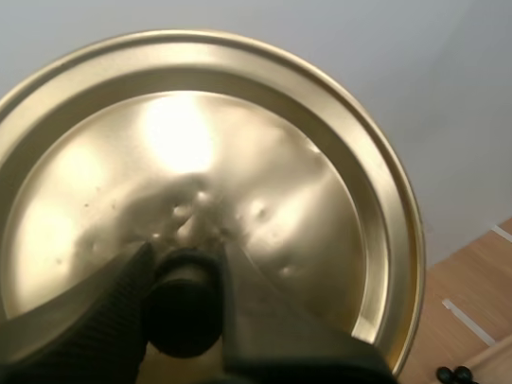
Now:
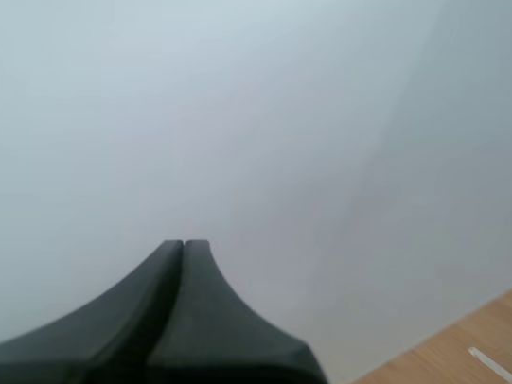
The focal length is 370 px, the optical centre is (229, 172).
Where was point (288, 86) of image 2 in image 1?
[318, 27]
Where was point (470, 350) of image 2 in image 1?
[444, 302]
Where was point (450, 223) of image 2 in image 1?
[452, 184]
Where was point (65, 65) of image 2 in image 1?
out of view
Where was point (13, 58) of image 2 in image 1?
out of view
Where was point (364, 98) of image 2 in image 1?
[407, 46]
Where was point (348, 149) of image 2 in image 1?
[375, 112]
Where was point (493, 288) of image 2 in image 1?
[467, 236]
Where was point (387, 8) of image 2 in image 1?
out of view
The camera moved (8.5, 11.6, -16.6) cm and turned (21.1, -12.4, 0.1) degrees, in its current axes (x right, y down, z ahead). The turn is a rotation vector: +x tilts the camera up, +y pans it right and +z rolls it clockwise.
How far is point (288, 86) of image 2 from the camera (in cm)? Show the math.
Match in image 1: (318, 27)
Lens distortion: small
Without the rotation = (318, 27) rotated by (-21.1, 12.4, -0.1) degrees = (399, 165)
Disparity in x = 399 - 288 = 111 px
Pixels from centre = 399 - 229 = 170 px
Depth = (focal length * move right - pixels from centre * move ahead) / disparity = (370 * 8.5 - 170 * (-16.6)) / 111 = (3145 - (-2822)) / 111 = 5967 / 111 = 53.8 cm
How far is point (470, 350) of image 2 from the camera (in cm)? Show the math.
Match in image 1: (444, 302)
Lens distortion: small
Without the rotation = (444, 302) rotated by (-21.1, 12.4, -0.1) degrees = (656, 541)
Disparity in y = 541 - 350 = 191 px
Pixels from centre = 541 - 172 = 369 px
Depth = (focal length * move down - pixels from centre * move ahead) / disparity = (370 * 11.6 - 369 * (-16.6)) / 191 = (4292 - (-6125.4)) / 191 = 10417.4 / 191 = 54.5 cm
